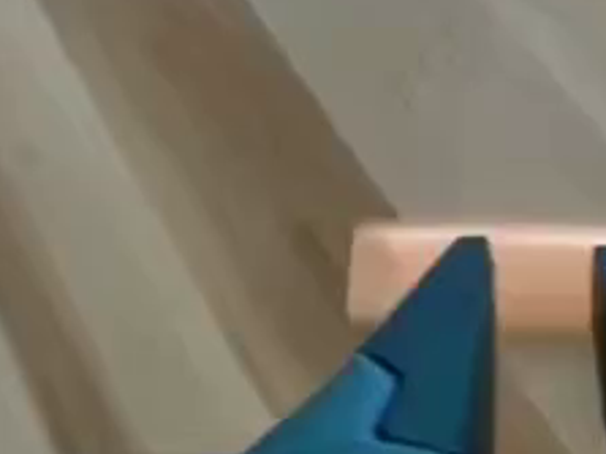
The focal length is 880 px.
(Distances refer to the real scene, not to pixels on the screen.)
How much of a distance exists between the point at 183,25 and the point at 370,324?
88 mm

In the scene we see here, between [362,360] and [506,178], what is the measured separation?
11.2cm

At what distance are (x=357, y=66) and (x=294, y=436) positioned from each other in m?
0.143

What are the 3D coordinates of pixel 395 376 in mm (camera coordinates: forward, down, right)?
(71, 12, 8)

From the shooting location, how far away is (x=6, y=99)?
23.3 centimetres

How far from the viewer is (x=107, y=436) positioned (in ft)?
0.660

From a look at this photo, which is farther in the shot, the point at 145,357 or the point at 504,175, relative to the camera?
the point at 145,357

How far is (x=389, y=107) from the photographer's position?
0.631 feet

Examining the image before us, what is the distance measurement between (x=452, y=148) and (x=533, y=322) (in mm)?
40

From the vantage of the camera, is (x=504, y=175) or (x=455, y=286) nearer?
(x=455, y=286)

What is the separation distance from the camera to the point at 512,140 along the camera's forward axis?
0.590 feet

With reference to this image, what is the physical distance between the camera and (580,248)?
16.8cm

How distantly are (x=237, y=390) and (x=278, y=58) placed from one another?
2.90 inches

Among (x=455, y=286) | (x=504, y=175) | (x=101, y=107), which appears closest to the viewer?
(x=455, y=286)

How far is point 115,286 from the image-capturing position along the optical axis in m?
0.209

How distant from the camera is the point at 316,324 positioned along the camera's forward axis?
0.188m

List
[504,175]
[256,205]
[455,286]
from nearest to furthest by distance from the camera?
[455,286], [504,175], [256,205]

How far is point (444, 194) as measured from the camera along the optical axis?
18.3 centimetres

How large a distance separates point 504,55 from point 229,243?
72 millimetres

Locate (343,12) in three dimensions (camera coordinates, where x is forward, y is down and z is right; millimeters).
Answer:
(202, -49, 10)

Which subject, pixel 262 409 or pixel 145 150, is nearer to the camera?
pixel 262 409

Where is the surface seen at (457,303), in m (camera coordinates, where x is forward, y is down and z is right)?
(0.084, 0.007, 0.015)

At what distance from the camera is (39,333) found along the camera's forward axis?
0.700 feet
